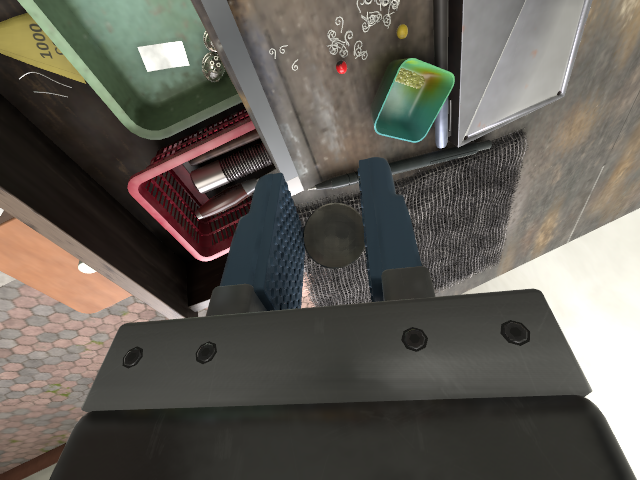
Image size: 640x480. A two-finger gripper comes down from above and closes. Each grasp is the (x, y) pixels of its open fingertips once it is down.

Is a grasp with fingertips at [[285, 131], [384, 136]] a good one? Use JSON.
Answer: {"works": false, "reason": "finger_hits_object"}

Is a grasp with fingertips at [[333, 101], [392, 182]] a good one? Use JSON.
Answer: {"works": false, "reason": "slips"}

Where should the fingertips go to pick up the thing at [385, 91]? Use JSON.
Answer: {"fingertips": [[348, 140], [455, 34]]}

